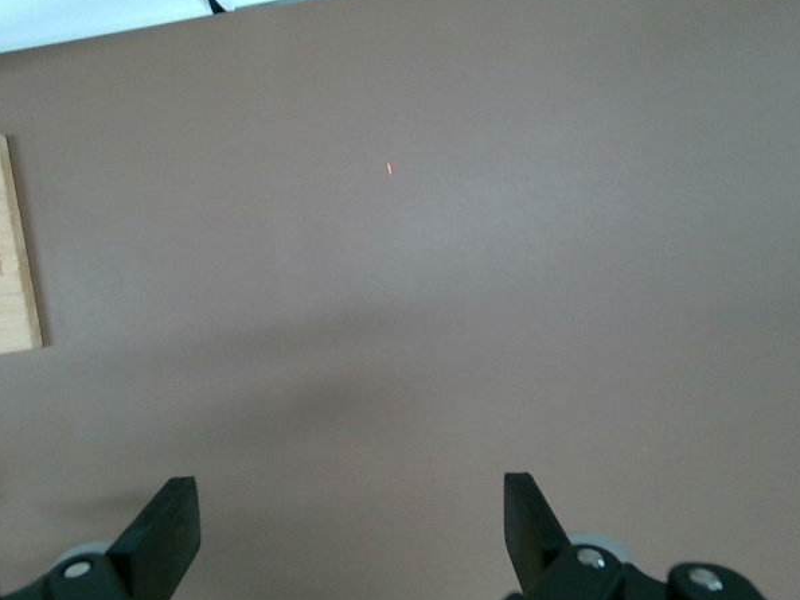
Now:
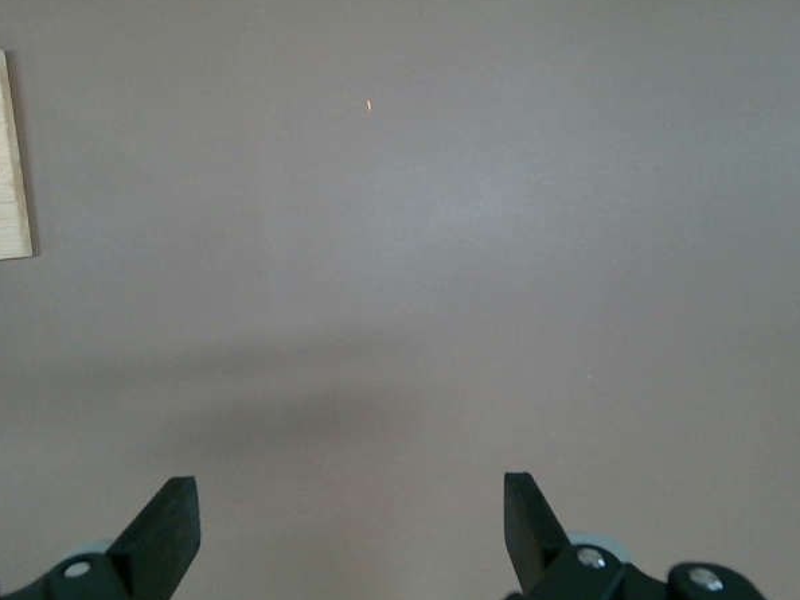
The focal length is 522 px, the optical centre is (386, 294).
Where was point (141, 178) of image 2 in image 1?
[152, 259]
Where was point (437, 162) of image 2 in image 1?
[466, 225]
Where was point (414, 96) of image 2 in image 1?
[438, 156]
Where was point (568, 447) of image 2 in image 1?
[625, 526]
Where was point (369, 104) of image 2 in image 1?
[389, 167]
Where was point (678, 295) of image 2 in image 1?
[739, 355]
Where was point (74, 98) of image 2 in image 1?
[78, 180]
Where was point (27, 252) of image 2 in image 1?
[37, 343]
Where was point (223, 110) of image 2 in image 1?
[234, 183]
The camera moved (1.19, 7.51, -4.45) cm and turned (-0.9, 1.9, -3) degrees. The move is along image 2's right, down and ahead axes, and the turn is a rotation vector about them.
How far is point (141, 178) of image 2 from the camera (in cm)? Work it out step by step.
Match in image 1: (152, 259)
Lens distortion: small
Without the rotation = (152, 259) rotated by (0.9, -1.9, 3) degrees = (133, 237)
Shift in y = 237 - 178 = 59 px
Pixels from centre = 237 - 294 = -57 px
Depth = (focal length · move down - pixels from centre · move ahead) / shift = (522 · 7.51 - (-57) · (-4.45)) / 59 = (3920.22 - 253.65) / 59 = 3666.57 / 59 = 62.1 cm
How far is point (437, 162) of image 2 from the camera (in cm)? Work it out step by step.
Match in image 1: (466, 225)
Lens distortion: small
Without the rotation = (466, 225) rotated by (0.9, -1.9, 3) degrees = (452, 221)
Shift in y = 221 - 162 = 59 px
Pixels from centre = 221 - 294 = -73 px
Depth = (focal length · move down - pixels from centre · move ahead) / shift = (522 · 7.51 - (-73) · (-4.45)) / 59 = (3920.22 - 324.85) / 59 = 3595.37 / 59 = 60.9 cm
